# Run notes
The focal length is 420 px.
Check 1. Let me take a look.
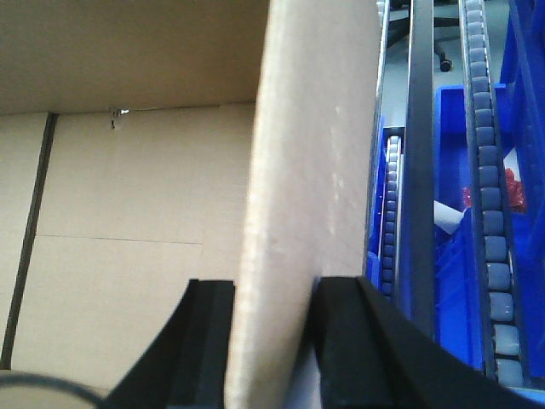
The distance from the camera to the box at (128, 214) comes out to 38.0 cm.
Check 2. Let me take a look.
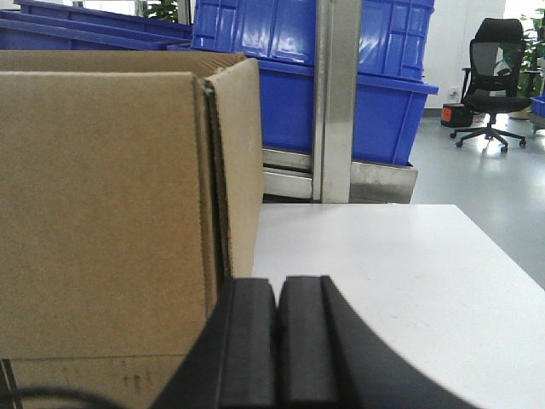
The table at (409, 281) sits 50.6 cm from the camera.
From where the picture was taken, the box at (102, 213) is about 19.5 cm away.
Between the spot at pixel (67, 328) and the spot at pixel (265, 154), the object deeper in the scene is the spot at pixel (265, 154).
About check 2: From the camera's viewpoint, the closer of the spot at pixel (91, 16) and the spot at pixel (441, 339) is the spot at pixel (441, 339).
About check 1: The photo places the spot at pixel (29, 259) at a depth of 40.5 cm.
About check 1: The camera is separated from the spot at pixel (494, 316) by 43.7 cm.
